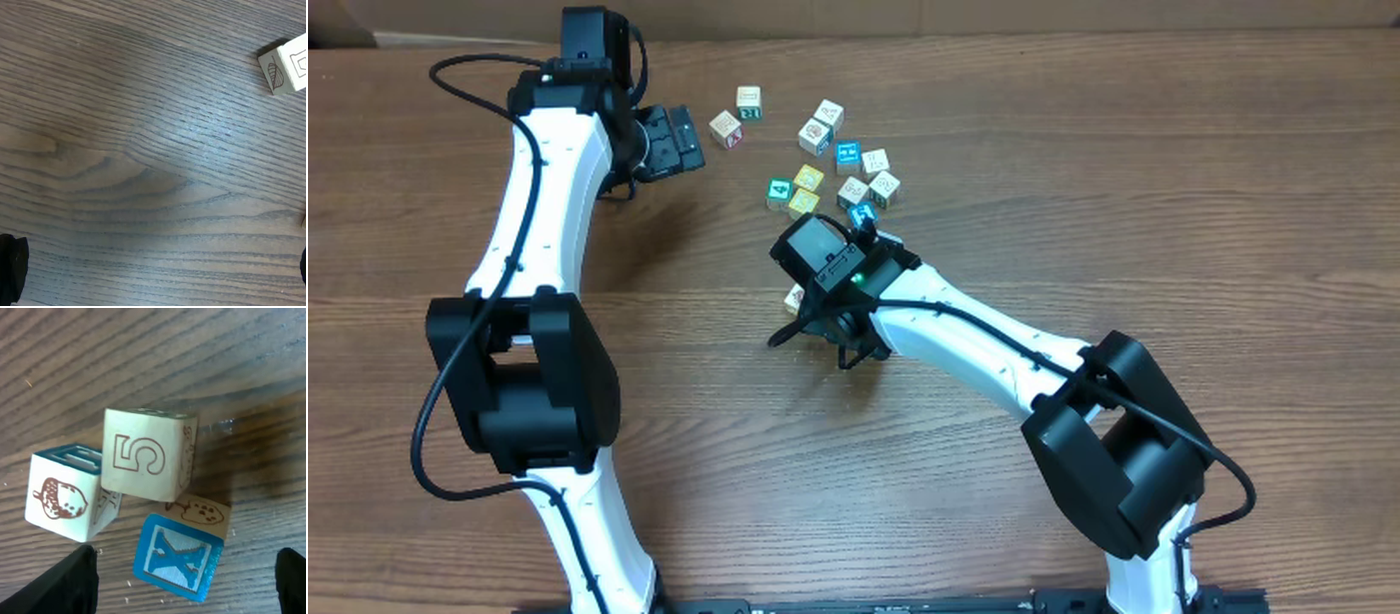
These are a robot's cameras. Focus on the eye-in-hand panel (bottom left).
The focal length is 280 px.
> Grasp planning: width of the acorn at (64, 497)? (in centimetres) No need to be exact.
2cm
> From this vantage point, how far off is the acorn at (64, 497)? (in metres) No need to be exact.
0.11m
